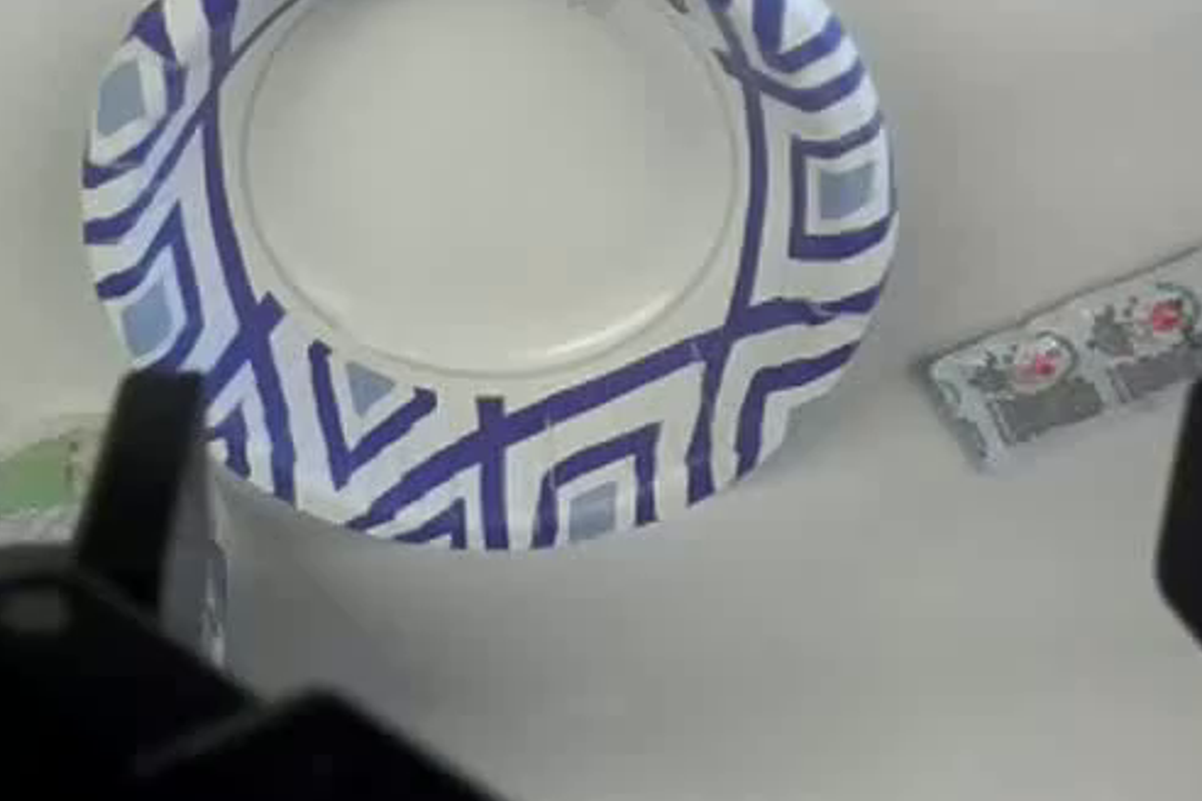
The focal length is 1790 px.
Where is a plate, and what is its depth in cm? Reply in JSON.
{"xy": [489, 172], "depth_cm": 36.0}
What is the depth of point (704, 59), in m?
0.340
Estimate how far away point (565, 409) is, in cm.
37.3
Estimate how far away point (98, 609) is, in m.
0.121
